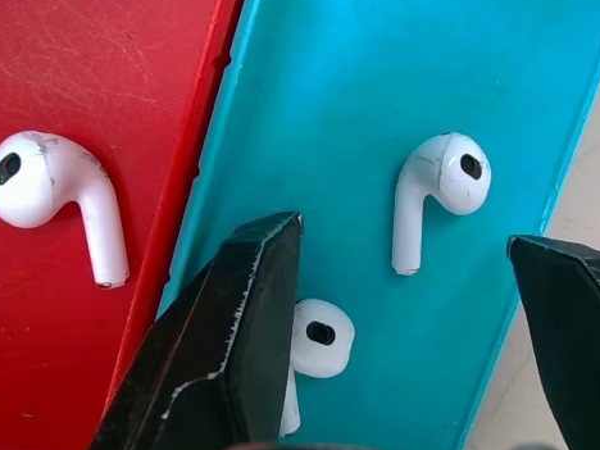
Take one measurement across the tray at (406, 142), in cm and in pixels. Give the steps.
True size ≈ 7.7 cm
Edge pixels: (228, 67), (554, 204)
Size in pixels = √((554 - 228)² + (204 - 67)²) = 354 px
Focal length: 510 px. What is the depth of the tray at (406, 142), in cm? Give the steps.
Distance = focal length × true size / size in pixels = 510 × 7.7 / 354 = 11.1 cm
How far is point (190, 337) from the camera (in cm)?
6.2
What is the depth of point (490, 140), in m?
0.12
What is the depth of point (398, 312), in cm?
11.3
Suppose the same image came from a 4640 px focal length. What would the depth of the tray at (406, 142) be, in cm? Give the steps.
Distance = focal length × true size / size in pixels = 4640 × 7.7 / 354 = 100.9 cm
